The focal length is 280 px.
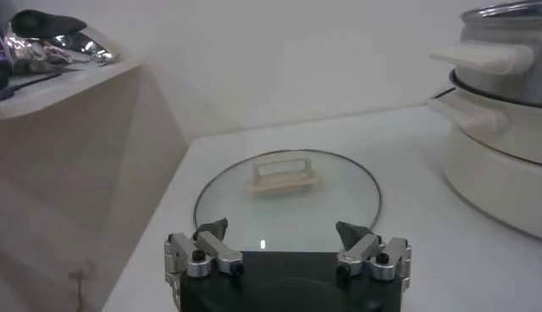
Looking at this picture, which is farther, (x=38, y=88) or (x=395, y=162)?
(x=395, y=162)

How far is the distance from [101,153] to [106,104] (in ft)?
0.457

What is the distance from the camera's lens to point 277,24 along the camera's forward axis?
0.581 m

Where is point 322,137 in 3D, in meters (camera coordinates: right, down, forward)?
(0.104, -0.041, 0.584)

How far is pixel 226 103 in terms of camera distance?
65.9 centimetres

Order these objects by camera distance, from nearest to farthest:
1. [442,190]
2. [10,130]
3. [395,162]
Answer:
[442,190] → [395,162] → [10,130]

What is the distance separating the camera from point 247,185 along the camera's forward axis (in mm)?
466

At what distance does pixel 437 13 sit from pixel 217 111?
522 mm

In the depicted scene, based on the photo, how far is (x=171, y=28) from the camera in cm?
58.1

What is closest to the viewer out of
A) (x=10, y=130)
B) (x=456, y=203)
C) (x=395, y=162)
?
(x=456, y=203)

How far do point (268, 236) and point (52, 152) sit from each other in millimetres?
668

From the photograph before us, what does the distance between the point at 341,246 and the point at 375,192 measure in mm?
116

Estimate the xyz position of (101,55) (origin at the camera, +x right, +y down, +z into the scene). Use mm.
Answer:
(-335, -199, 541)

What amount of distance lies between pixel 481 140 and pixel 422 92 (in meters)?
0.391

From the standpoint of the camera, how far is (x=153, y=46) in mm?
596

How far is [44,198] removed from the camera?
0.777 metres

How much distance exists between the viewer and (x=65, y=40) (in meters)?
0.518

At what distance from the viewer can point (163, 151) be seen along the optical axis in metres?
0.716

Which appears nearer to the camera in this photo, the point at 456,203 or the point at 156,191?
the point at 456,203

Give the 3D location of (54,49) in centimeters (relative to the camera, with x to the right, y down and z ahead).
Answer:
(-41.2, -20.3, 52.2)

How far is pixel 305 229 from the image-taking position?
1.186 feet

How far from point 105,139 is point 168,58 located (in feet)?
0.891

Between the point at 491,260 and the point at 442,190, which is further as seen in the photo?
the point at 442,190
